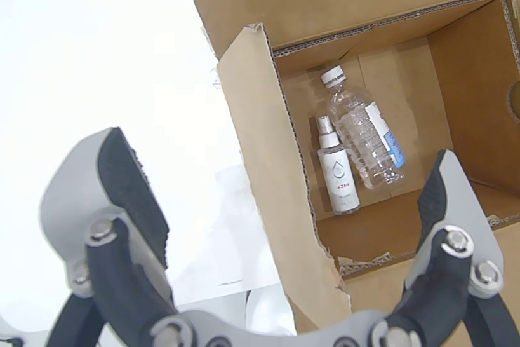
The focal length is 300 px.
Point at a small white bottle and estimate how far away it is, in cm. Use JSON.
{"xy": [332, 154], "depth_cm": 41.3}
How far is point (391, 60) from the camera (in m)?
0.45
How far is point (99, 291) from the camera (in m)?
0.07
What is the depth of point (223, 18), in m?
0.24
